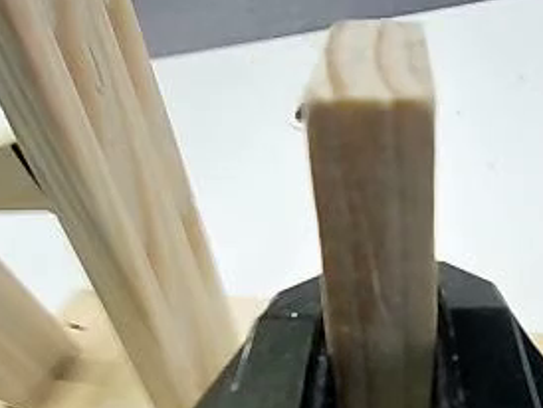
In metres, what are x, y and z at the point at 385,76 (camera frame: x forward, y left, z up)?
(0.063, -0.012, 0.013)

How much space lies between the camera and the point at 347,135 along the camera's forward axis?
0.061 m

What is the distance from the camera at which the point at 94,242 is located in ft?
0.589

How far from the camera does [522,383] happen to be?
0.202 ft

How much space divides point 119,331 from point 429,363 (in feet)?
0.499

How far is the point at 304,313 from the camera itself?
0.076 m

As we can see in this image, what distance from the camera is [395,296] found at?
64mm

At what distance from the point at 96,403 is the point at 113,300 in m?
0.104

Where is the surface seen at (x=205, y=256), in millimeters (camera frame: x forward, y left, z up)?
(218, 23, -19)

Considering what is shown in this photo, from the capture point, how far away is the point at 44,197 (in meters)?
0.195

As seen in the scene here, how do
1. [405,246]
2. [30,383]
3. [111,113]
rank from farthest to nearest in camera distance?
[30,383] > [111,113] > [405,246]

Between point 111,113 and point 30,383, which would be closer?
point 111,113

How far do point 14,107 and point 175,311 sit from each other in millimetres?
81

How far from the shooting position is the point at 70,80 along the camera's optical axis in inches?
6.34

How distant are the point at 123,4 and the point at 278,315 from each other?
0.406 feet

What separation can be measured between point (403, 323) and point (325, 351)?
1.1 cm

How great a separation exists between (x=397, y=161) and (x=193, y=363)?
0.174m

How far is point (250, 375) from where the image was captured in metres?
0.069

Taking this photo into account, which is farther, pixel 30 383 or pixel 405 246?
pixel 30 383

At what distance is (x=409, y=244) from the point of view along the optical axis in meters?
0.063

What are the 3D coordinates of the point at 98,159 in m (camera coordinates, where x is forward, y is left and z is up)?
(0.170, 0.045, 0.011)

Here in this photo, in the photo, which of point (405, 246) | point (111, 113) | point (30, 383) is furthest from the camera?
point (30, 383)
